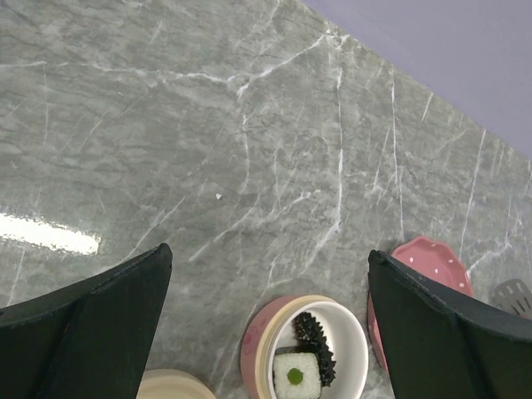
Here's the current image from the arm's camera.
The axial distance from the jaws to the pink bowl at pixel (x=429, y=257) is one hundred seventy-five millimetres.
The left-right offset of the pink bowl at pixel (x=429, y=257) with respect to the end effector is two hundred four millimetres to the right.
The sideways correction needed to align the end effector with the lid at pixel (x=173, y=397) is seventy-nine millimetres to the left.
